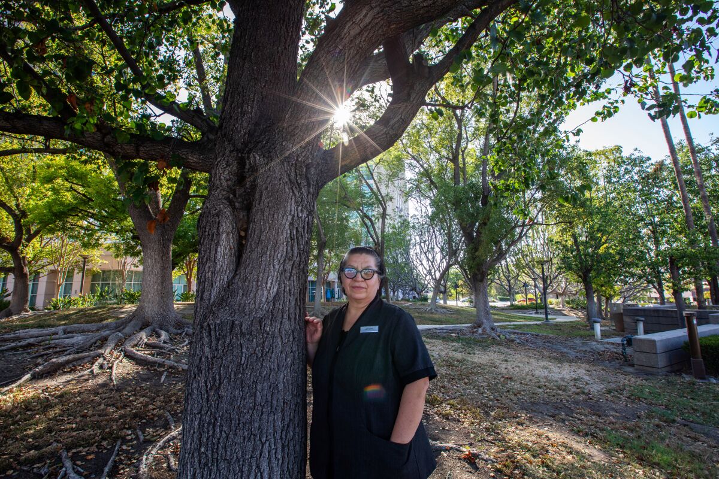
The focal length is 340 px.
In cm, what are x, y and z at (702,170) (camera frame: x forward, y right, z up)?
(2006, 2043, 412)

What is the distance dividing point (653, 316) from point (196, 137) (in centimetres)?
1903

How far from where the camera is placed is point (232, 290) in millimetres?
2219

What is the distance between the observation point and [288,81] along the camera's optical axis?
111 inches

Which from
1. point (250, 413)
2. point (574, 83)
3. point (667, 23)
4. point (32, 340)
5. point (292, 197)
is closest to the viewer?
point (250, 413)

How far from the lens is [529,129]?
4.97 meters

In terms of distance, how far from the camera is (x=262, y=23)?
9.01ft

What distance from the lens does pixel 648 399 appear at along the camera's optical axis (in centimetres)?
624

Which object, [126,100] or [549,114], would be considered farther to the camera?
[549,114]

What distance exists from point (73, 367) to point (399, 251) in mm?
35142

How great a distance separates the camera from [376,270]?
227 cm

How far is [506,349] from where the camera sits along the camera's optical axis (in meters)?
11.3

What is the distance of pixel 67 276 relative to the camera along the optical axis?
119 feet

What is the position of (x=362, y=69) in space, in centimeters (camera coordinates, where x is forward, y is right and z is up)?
(394, 4, 199)

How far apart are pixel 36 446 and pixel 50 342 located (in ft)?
17.2

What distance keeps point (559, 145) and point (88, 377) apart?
330 inches

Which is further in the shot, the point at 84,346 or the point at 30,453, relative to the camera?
the point at 84,346

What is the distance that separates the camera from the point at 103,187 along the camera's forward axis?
13820mm

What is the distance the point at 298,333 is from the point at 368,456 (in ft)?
2.81

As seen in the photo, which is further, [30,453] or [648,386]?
[648,386]

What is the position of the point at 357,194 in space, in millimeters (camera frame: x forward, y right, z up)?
(20438, -127, 2744)

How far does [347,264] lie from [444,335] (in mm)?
12439

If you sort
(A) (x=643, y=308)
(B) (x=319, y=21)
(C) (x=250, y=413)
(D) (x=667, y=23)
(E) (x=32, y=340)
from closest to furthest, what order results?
1. (C) (x=250, y=413)
2. (D) (x=667, y=23)
3. (B) (x=319, y=21)
4. (E) (x=32, y=340)
5. (A) (x=643, y=308)
